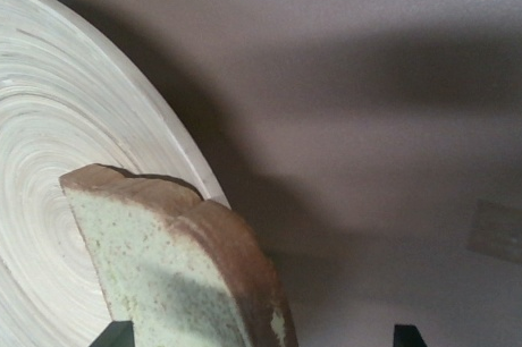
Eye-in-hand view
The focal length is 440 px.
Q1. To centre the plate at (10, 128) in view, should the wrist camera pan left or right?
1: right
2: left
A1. 2: left

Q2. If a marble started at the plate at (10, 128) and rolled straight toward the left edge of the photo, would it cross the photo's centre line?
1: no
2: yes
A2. 1: no

